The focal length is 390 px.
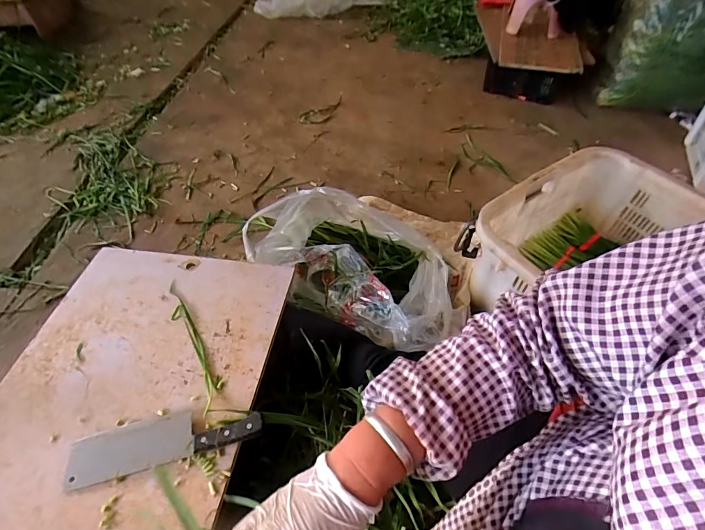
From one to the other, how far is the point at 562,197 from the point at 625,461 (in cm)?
96.7

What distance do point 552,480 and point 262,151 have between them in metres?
1.67

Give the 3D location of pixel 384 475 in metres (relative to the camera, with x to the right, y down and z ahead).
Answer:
(0.026, 0.169, 0.314)

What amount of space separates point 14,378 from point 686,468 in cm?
85.4

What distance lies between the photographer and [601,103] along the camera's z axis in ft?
7.12

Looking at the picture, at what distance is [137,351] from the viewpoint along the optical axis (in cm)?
66.2

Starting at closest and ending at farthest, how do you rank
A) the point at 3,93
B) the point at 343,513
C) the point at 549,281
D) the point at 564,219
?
the point at 343,513, the point at 549,281, the point at 564,219, the point at 3,93

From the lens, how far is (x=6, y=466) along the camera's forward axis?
1.817 ft

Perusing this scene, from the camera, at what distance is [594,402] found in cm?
35.0

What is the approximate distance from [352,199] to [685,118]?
2.01 meters

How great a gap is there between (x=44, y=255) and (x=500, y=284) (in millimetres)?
1431

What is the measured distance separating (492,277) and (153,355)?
68.2cm

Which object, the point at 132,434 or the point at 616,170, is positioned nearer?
the point at 132,434

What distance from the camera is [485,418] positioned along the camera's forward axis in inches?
13.76

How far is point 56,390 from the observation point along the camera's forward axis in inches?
24.54

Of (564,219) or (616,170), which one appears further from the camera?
(564,219)

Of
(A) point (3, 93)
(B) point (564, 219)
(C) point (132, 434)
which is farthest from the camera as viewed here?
(A) point (3, 93)

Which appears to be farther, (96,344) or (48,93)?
(48,93)

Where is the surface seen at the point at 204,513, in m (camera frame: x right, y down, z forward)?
(-0.190, 0.319, 0.504)

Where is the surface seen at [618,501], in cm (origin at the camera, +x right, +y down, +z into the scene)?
(15.1, 13.4, 22.2)

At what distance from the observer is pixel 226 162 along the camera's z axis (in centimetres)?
165.6

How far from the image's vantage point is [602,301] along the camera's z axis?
31.5cm

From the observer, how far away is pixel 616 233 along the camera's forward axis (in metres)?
1.08
